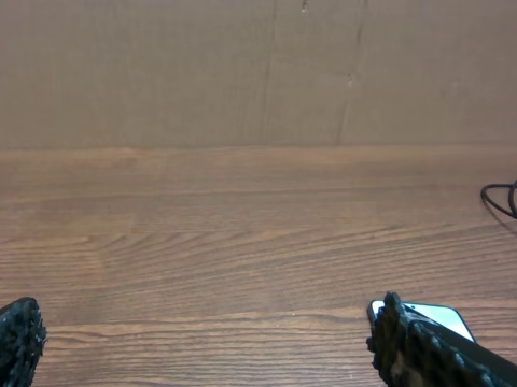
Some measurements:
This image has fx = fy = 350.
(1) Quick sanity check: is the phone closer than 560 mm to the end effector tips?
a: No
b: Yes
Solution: b
